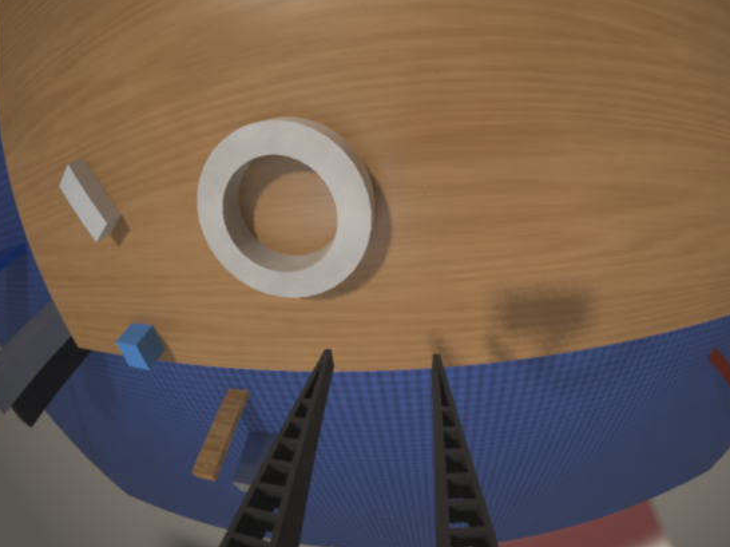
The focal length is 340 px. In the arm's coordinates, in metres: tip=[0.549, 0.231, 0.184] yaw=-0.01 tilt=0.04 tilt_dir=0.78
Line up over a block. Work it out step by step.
Block: pixel (88, 199)
Where the gripper would land: (391, 241)
Offset right in the picture ≈ -0.247 m
Offset up in the picture ≈ 0.042 m
Picture right, in the arm's axes = (cos(yaw), sin(yaw)) = (cos(-0.01), sin(-0.01)) = (1.000, -0.010)
Picture up, in the arm's axes = (-sin(yaw), cos(yaw)) = (0.010, 1.000)
Move = offset right * picture right + offset up * picture up = -0.247 * (1.000, -0.010) + 0.042 * (0.010, 1.000) = (-0.247, 0.044) m
New position = tip + move = (0.549, 0.231) + (-0.247, 0.044) = (0.302, 0.275) m
Distance to move = sqrt((-0.247)^2 + 0.044^2) = 0.251 m
Lined up to begin with (within 0.02 m)? 0.251 >= 0.02, so no
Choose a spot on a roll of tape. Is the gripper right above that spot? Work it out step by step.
Roll of tape: pixel (234, 230)
Where the gripper would land: (391, 241)
Offset right in the picture ≈ -0.104 m
Offset up in the picture ≈ 0.013 m
Picture right, in the arm's axes = (cos(yaw), sin(yaw)) = (cos(-0.01), sin(-0.01)) = (1.000, -0.010)
Picture up, in the arm's axes = (-sin(yaw), cos(yaw)) = (0.010, 1.000)
Move = offset right * picture right + offset up * picture up = -0.104 * (1.000, -0.010) + 0.013 * (0.010, 1.000) = (-0.104, 0.014) m
New position = tip + move = (0.549, 0.231) + (-0.104, 0.014) = (0.445, 0.245) m
Distance to move = sqrt((-0.104)^2 + 0.014^2) = 0.105 m
Lined up (within 0.02 m)? 0.105 >= 0.02, so no
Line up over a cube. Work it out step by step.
Cube: pixel (141, 345)
Where the gripper would land: (391, 241)
Offset right in the picture ≈ -0.238 m
Offset up in the picture ≈ -0.099 m
Picture right, in the arm's axes = (cos(yaw), sin(yaw)) = (cos(-0.01), sin(-0.01)) = (1.000, -0.010)
Picture up, in the arm's axes = (-sin(yaw), cos(yaw)) = (0.010, 1.000)
Move = offset right * picture right + offset up * picture up = -0.238 * (1.000, -0.010) + (-0.099) * (0.010, 1.000) = (-0.239, -0.097) m
New position = tip + move = (0.549, 0.231) + (-0.239, -0.097) = (0.310, 0.134) m
Distance to move = sqrt((-0.239)^2 + (-0.097)^2) = 0.258 m
Lined up to begin with (within 0.02 m)? 0.258 >= 0.02, so no
